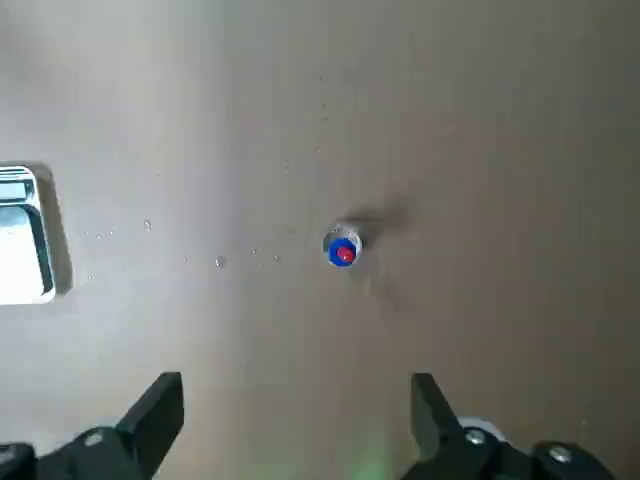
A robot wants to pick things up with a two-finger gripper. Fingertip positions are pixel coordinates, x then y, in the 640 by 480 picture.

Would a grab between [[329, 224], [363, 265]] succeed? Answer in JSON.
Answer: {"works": true}

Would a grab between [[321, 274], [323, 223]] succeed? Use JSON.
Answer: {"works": false, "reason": "slips"}

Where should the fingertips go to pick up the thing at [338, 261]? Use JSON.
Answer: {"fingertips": [[316, 249], [368, 248]]}

